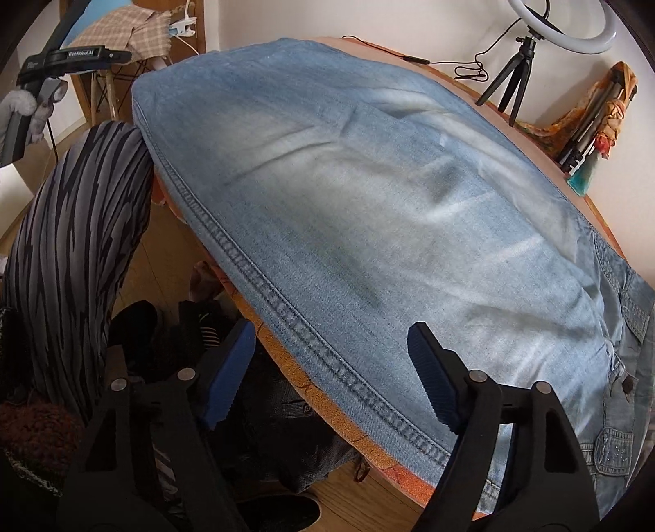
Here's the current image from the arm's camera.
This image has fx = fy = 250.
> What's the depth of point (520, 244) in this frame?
0.153 meters.
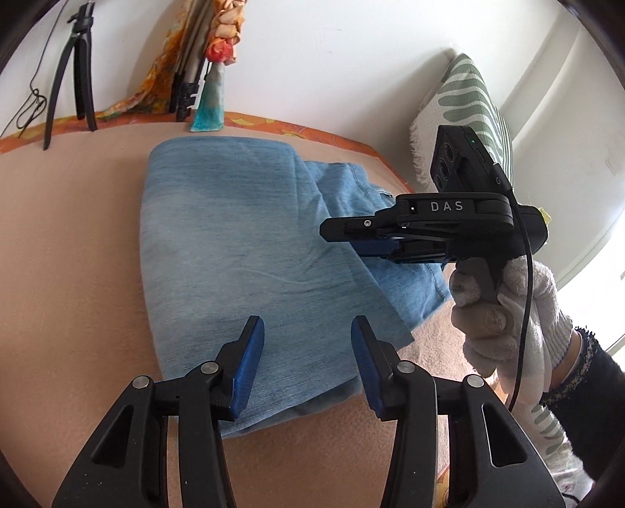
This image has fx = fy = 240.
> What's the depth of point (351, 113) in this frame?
0.494 meters.
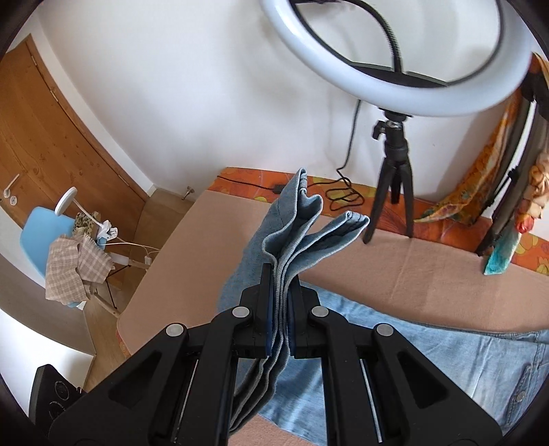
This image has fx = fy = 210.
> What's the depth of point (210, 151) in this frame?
0.623 meters.
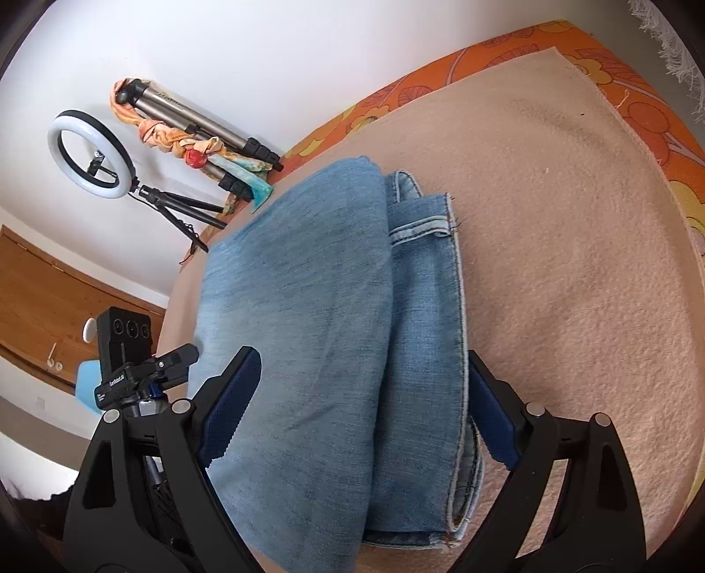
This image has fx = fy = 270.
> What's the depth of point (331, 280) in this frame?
0.145 meters.
